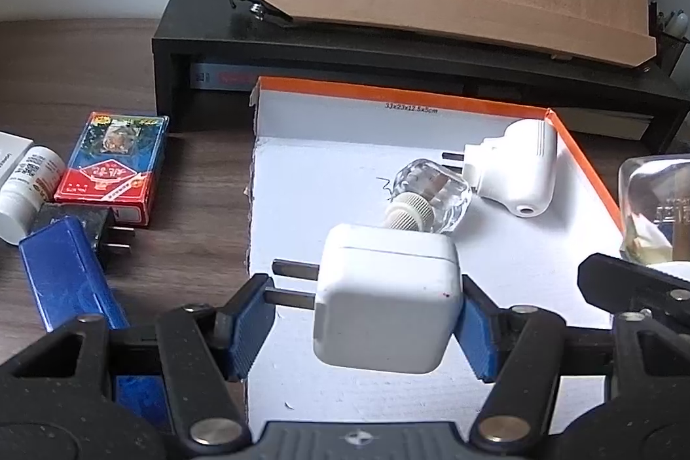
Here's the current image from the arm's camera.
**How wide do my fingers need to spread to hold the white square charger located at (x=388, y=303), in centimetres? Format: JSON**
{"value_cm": 4}

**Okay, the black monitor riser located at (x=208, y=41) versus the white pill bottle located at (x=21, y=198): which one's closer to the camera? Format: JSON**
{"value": "white pill bottle"}

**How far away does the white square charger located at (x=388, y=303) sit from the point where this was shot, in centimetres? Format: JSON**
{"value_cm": 12}

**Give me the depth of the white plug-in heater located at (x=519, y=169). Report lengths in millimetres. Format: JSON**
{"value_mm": 312}

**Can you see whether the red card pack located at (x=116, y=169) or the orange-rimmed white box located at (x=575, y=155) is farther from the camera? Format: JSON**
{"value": "orange-rimmed white box"}

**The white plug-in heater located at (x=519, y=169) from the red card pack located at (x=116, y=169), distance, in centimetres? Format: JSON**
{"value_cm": 26}

